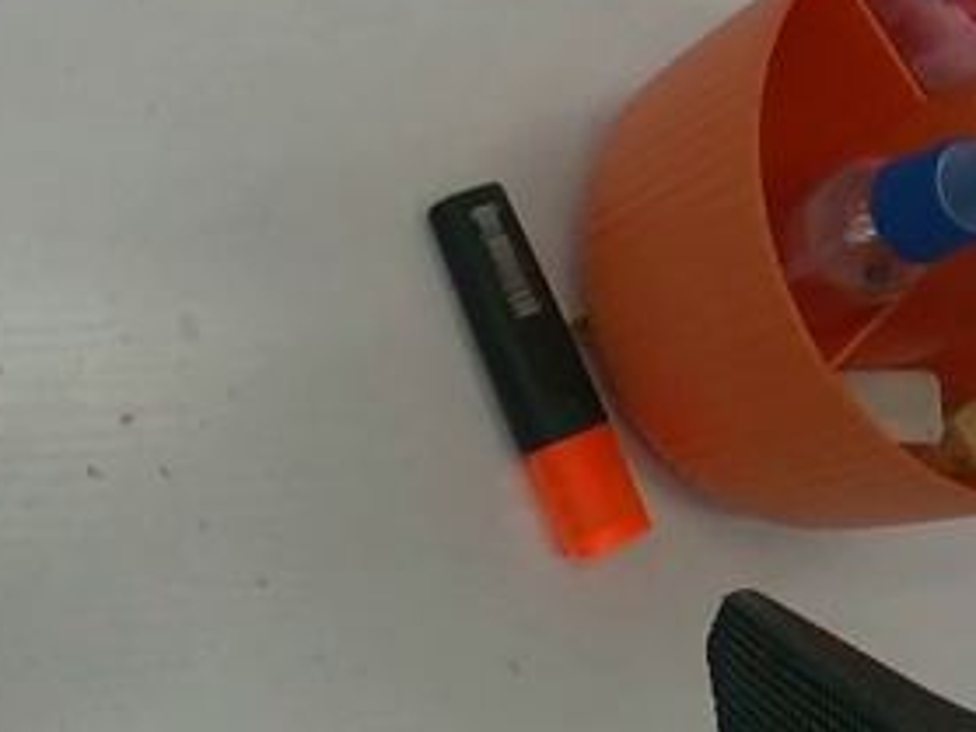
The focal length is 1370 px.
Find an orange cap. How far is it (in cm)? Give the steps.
Pixel: (585, 485)
Opposite edges: (563, 438), (610, 547)
Size in pixels = √((610 - 563)² + (547 - 438)²) = 119 px
True size ≈ 3.2 cm
Distance from the camera = focal length × true size / size in pixels = 1370 × 3.2 / 119 = 36.8 cm
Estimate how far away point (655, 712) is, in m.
0.38
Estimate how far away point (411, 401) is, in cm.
36.6
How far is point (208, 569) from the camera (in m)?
0.34
